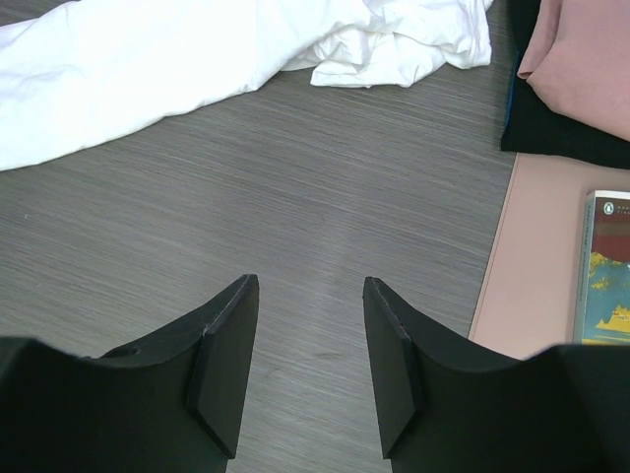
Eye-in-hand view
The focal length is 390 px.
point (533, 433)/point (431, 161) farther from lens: point (431, 161)
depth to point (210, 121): 39.2 cm
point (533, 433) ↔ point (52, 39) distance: 51.7 cm
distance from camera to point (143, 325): 37.7 cm
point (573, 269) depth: 35.2 cm
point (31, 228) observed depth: 39.4 cm
